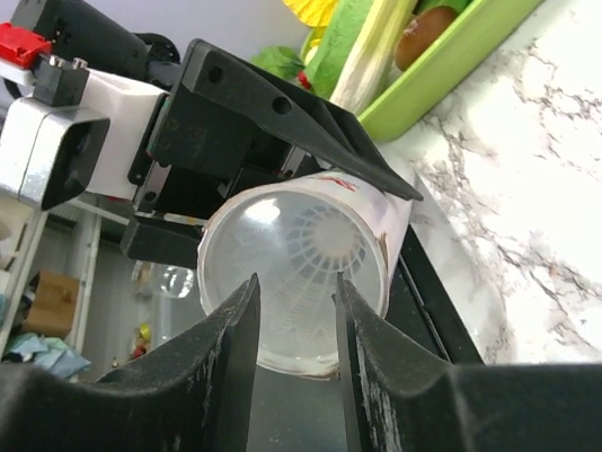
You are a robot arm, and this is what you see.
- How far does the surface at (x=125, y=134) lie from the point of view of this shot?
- around 21.7 centimeters
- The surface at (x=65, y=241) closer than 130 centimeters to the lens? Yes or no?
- no
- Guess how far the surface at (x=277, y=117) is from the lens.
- around 20.9 centimeters
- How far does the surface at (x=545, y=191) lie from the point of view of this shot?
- around 38.9 centimeters
